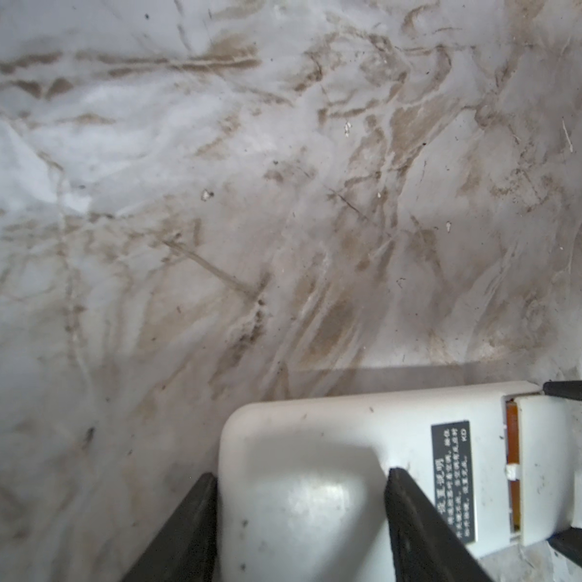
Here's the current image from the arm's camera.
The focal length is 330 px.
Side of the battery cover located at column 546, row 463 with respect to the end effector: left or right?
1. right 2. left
1

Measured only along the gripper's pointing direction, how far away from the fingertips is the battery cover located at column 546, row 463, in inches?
0.8 inches

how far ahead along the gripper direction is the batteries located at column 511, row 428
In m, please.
0.024 meters

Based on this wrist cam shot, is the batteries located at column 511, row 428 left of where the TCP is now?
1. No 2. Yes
1

